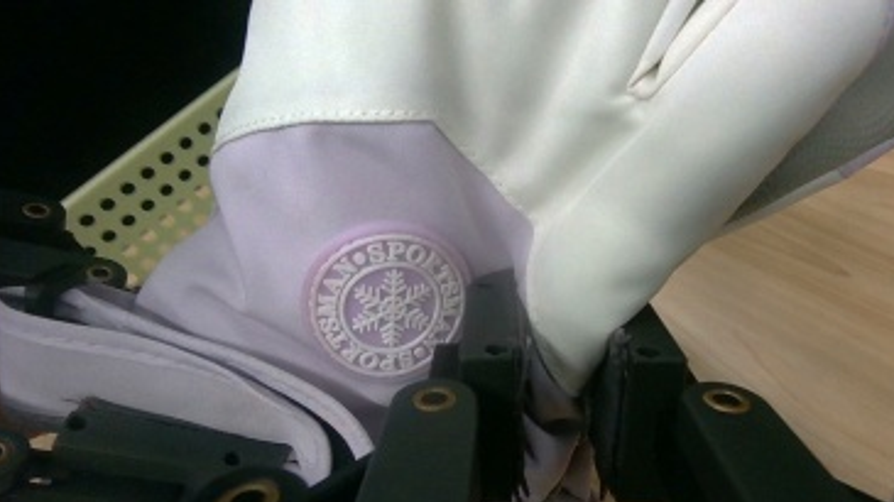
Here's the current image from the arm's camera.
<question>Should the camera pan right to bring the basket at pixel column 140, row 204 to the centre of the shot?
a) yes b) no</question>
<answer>b) no</answer>
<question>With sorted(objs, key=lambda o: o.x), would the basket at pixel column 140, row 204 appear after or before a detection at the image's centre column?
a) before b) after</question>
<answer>a) before</answer>
